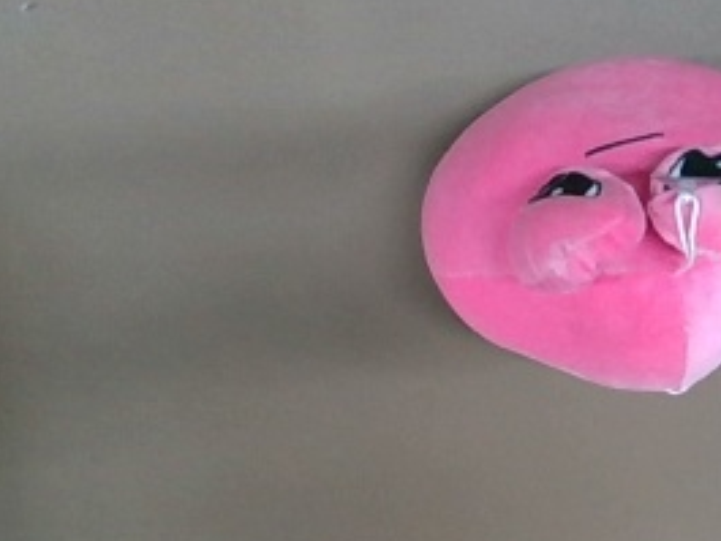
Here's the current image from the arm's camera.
<question>Find the distance between the toy at x=618, y=224 and the camera.</question>
<answer>36.7 centimetres</answer>
<question>Which one is deeper in the image, the spot at pixel x=537, y=327 or the spot at pixel x=167, y=373?</question>
<answer>the spot at pixel x=167, y=373</answer>
<question>How much distance separates the camera from the spot at pixel x=638, y=188?</question>
<answer>40.1 centimetres</answer>
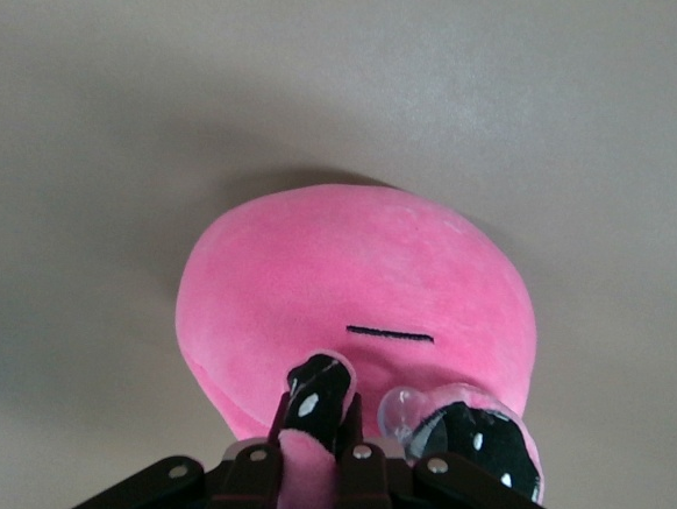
<question>Find the distance between the spot at pixel x=477, y=502 and the camera.</question>
<answer>9.5 centimetres</answer>
<question>Which one is deeper in the image, the plush at x=360, y=287 or the spot at pixel x=360, y=429?</question>
<answer>the plush at x=360, y=287</answer>
<question>How much distance separates the camera from the spot at pixel x=375, y=308?</question>
<answer>18.9 centimetres</answer>
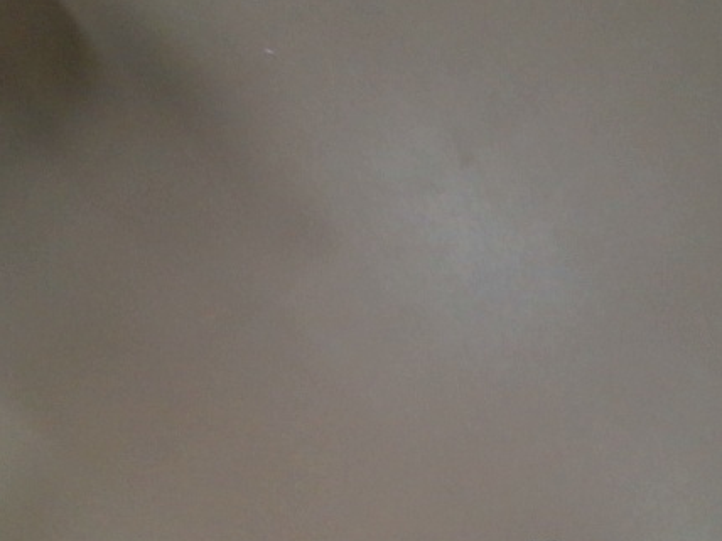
<question>Find the distance between the spot at pixel x=712, y=83 and the camera.</question>
<answer>52.4 centimetres</answer>
<question>How much distance separates the camera from the spot at pixel x=285, y=381?</question>
<answer>56.3 centimetres</answer>
